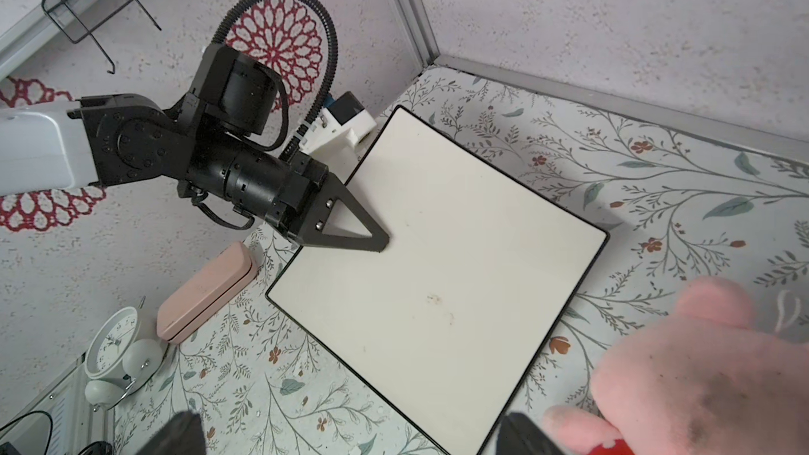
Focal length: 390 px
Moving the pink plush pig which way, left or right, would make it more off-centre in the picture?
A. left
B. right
B
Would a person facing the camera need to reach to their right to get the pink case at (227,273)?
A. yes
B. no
A
